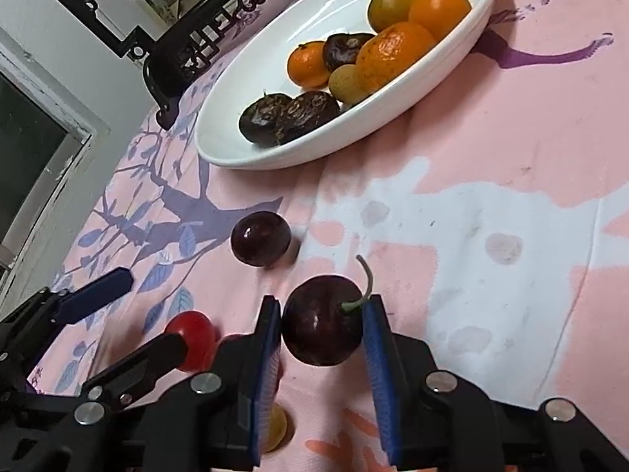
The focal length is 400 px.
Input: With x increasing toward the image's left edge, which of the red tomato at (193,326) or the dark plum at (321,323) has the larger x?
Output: The red tomato.
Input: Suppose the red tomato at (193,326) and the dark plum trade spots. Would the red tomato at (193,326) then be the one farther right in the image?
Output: Yes.
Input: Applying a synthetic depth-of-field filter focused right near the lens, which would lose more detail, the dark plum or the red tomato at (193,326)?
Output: The red tomato.
